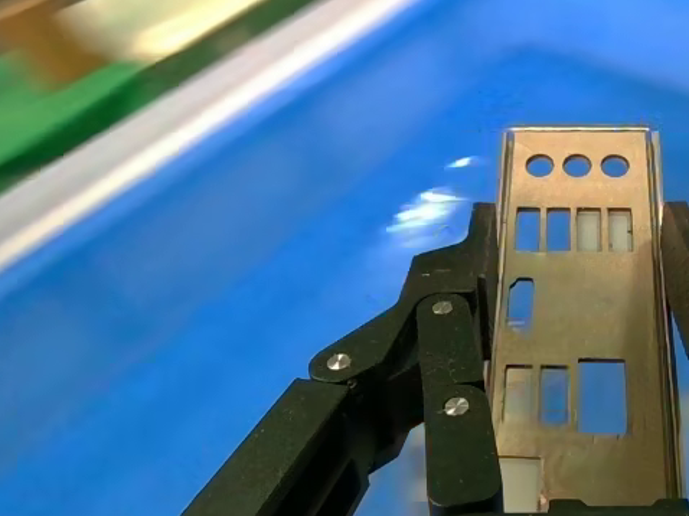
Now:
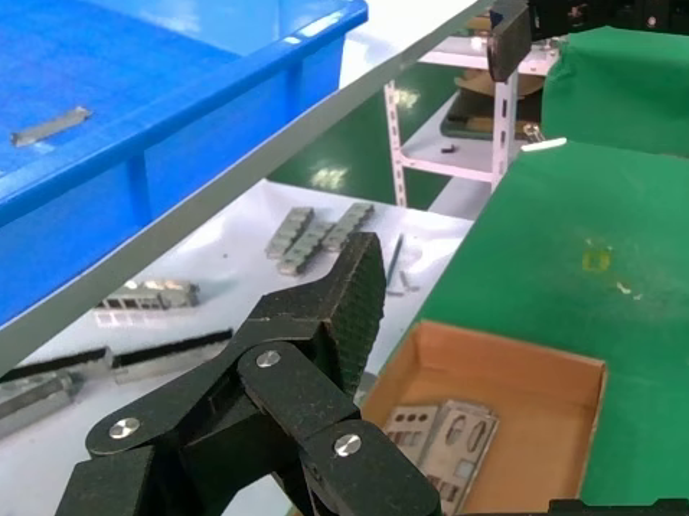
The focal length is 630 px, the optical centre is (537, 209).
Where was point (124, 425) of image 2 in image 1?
on the gripper
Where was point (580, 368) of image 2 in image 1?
out of view
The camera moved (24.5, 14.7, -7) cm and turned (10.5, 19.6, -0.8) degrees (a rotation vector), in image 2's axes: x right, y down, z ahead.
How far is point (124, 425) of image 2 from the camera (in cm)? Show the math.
Match in image 1: it moves with the camera, so can't triangulate
Depth ≈ 9.3 cm
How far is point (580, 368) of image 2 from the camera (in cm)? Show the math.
Match in image 1: out of view, so can't triangulate
Depth ≈ 55.8 cm
